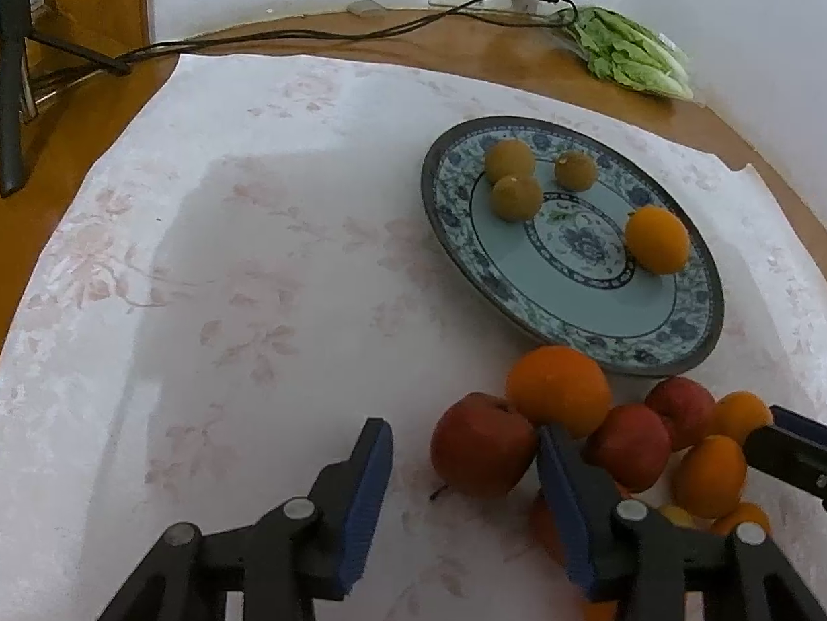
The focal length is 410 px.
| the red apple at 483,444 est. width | 2.9 centimetres |
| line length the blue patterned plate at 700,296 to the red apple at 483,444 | 16.4 centimetres |
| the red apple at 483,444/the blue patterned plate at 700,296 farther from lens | the blue patterned plate |
